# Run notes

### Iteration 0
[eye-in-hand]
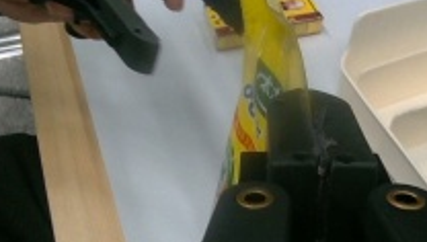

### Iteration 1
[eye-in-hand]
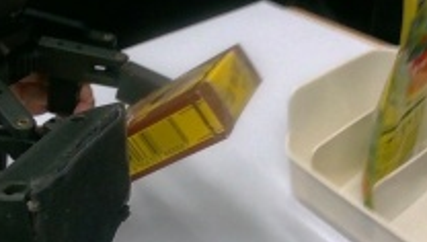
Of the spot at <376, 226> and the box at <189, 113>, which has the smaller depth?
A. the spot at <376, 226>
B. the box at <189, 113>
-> B
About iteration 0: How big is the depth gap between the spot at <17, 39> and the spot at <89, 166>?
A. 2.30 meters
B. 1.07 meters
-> B
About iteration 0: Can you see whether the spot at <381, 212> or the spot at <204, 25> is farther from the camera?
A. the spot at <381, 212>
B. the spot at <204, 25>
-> B
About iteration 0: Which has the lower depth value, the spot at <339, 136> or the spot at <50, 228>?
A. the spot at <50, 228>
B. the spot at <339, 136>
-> B
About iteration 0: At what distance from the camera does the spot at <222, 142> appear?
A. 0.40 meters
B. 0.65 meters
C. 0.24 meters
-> A
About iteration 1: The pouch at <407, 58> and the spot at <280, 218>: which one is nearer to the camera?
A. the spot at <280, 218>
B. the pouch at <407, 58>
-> B
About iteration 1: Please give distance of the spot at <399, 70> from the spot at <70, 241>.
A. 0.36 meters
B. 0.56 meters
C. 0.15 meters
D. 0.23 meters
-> D
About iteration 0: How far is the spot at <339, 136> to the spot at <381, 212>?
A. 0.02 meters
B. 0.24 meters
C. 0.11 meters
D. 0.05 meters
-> A
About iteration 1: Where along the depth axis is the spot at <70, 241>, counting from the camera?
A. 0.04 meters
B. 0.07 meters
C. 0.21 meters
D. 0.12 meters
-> B
